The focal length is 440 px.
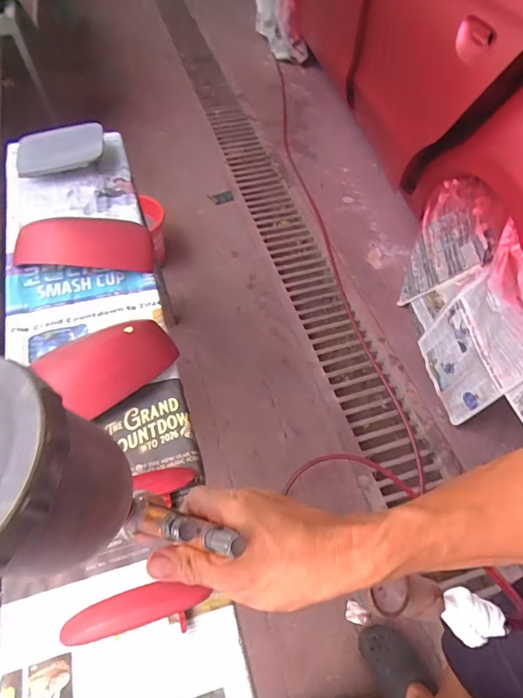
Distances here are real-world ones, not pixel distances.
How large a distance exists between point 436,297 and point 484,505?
132.5 centimetres

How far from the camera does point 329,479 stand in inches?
51.49

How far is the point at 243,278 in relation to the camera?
1.767 metres

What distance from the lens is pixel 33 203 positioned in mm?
918

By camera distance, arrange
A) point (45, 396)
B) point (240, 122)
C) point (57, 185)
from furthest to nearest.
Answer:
point (240, 122) > point (57, 185) > point (45, 396)

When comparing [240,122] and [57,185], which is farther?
[240,122]

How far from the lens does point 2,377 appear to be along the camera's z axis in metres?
0.209

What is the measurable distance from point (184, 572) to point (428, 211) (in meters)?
1.485

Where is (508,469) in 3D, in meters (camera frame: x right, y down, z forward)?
(0.166, 0.081, 0.292)

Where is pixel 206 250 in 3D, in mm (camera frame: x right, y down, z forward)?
(-232, -419, 1848)

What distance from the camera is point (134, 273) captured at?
0.795 metres

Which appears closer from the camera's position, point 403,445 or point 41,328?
point 41,328

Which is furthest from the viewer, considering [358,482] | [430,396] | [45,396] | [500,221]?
[430,396]

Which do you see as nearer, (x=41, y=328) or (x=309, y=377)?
(x=41, y=328)

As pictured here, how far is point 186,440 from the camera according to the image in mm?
618

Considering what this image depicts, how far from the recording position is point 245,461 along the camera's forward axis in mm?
1346

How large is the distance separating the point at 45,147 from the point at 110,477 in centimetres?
95.0

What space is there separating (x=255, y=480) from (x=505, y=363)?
770 millimetres

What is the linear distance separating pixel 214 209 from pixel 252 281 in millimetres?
497

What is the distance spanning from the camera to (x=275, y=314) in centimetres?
167.3

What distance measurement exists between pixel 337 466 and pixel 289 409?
0.251m

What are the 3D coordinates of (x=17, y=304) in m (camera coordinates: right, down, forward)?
(-0.417, -0.075, 0.743)

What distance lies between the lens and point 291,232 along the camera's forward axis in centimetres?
201.8
